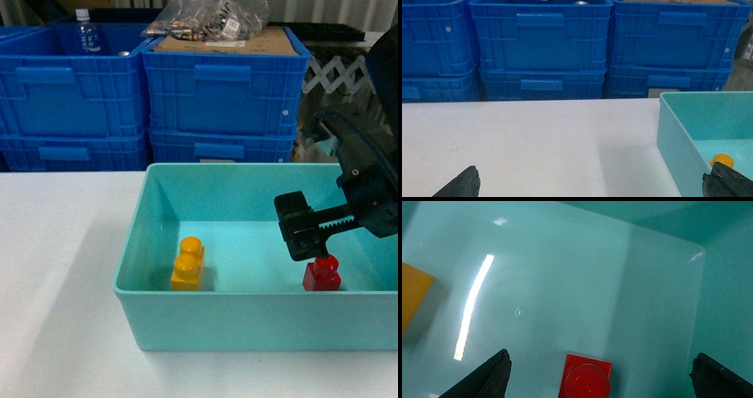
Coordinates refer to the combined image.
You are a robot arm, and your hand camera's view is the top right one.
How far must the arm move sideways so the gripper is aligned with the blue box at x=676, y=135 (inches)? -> Right: 5.7 inches.
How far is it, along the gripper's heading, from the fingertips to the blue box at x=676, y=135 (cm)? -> 24.8 centimetres.
